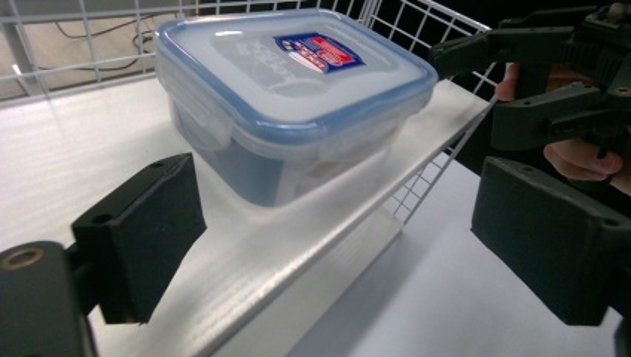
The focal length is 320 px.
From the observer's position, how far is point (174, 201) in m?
0.084

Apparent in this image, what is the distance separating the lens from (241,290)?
0.390 ft

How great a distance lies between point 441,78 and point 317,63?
4.77 inches

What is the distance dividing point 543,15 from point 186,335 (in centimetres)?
28.0

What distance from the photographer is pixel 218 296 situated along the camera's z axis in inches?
4.55

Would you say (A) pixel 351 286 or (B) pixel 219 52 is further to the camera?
(A) pixel 351 286

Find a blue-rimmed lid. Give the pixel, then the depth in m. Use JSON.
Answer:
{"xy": [298, 70], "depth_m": 0.145}

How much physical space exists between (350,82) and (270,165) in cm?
5.6

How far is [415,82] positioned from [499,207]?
0.294 ft

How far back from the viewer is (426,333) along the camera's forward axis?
0.340 meters

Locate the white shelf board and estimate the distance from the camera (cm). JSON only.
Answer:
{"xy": [90, 162], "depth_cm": 14.9}

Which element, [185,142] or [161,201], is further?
[185,142]

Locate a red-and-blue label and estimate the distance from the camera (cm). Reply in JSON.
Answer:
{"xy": [319, 51], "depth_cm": 16.3}

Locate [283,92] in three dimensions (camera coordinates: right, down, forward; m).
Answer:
(-0.013, -0.035, 0.130)

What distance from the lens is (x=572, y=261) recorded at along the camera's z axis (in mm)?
70

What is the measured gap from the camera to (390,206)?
45.3cm

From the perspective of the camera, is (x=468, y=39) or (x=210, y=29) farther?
(x=468, y=39)

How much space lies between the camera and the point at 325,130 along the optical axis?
121mm

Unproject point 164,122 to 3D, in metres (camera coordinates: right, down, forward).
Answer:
(-0.083, -0.031, 0.178)

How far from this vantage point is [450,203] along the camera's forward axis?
493 mm
